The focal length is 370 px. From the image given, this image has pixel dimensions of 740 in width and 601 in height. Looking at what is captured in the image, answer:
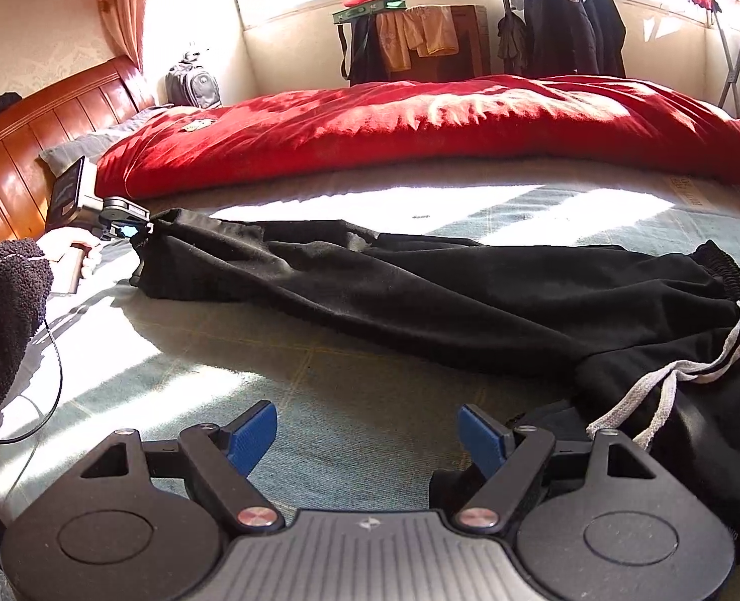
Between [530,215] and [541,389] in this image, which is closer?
[541,389]

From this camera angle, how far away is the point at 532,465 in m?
0.071

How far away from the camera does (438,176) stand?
0.616 meters

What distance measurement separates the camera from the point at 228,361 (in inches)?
14.31

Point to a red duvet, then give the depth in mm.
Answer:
(433, 122), 625 mm

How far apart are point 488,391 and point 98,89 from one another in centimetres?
168.9

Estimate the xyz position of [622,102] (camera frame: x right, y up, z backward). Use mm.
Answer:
(520, 423, -567)

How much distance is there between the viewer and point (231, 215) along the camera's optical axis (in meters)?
0.665

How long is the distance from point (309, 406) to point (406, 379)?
0.084m

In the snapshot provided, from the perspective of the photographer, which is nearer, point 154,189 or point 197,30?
point 154,189

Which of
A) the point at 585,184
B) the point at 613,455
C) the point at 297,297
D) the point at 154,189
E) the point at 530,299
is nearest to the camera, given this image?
the point at 613,455

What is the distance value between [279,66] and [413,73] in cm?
115.4

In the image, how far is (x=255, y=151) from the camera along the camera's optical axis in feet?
2.403

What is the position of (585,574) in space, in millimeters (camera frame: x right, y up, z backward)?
(32, -40, -38)

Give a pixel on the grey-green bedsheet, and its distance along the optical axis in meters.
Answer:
(332, 379), 0.322 meters

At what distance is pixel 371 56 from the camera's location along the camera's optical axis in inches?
59.79

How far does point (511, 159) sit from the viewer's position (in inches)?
24.58

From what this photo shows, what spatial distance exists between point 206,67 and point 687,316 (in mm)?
2349

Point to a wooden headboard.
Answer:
(39,142)

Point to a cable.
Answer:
[61,374]

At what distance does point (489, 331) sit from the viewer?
0.935 feet

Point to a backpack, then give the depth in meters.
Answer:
[191, 84], 1.484 meters
